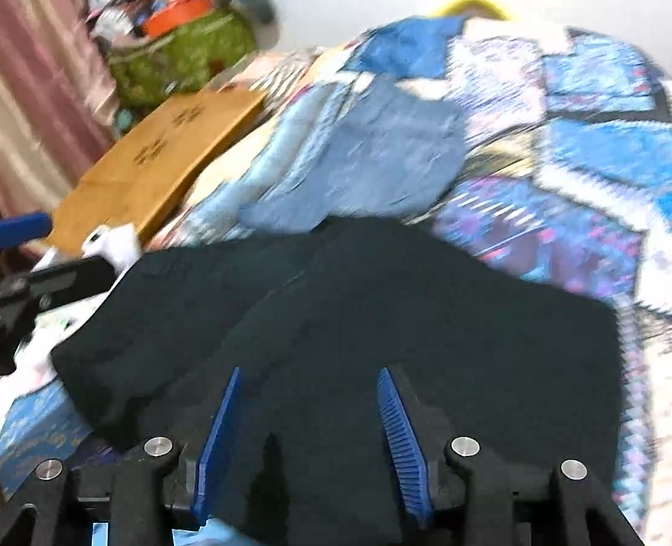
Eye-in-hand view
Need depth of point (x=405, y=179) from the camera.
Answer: ~43.8 centimetres.
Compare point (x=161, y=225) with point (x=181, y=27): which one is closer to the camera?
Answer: Point (x=161, y=225).
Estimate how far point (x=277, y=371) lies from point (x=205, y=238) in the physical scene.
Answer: ~27.9 centimetres.
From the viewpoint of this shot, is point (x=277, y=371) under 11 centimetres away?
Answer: No.
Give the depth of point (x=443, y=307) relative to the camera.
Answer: ~22.0 centimetres.
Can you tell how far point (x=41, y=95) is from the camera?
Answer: ~109.1 centimetres.
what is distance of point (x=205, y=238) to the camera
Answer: ~43.1 centimetres.
